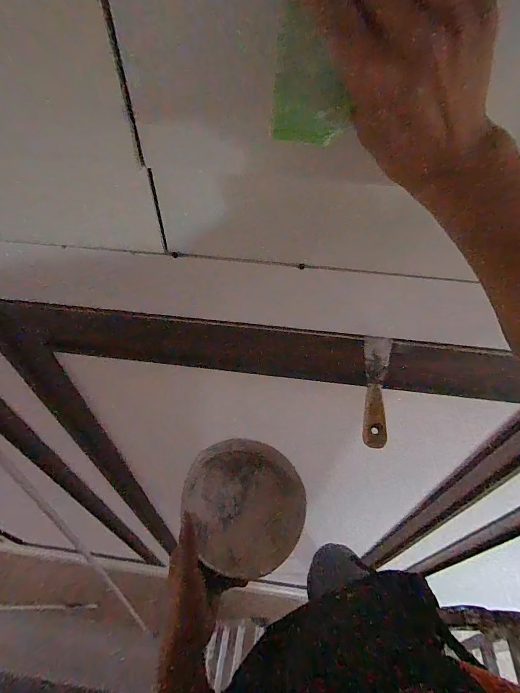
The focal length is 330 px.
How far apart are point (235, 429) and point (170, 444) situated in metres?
0.130

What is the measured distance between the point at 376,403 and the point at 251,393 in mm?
312

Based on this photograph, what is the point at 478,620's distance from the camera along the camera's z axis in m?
0.547

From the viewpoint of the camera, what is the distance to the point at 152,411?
0.603 m

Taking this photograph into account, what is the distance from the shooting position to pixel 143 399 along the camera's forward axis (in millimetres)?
592

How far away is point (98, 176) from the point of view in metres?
0.366

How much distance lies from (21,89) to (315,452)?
0.655 m

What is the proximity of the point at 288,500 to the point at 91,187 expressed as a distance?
18.73 inches

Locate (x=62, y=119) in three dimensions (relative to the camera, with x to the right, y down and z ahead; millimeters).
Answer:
(-191, -220, 320)

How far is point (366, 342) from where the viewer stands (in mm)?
452

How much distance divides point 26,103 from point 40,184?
6.6 cm

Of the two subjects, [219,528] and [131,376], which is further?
[131,376]

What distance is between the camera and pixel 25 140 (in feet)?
0.999

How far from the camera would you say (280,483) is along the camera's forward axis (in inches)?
19.34

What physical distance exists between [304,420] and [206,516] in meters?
0.278

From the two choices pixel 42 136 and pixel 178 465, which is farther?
pixel 178 465

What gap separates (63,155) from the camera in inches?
13.15

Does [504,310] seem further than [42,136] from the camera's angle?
No

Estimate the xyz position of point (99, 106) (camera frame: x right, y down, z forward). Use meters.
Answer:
(-0.163, -0.243, 0.334)

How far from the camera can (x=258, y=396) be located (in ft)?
2.224

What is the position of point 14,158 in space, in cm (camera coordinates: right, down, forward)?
(-22.5, -17.2, 30.2)

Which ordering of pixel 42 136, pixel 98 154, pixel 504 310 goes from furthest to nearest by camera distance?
1. pixel 98 154
2. pixel 42 136
3. pixel 504 310

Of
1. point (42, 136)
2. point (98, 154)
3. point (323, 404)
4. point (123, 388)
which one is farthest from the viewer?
point (323, 404)
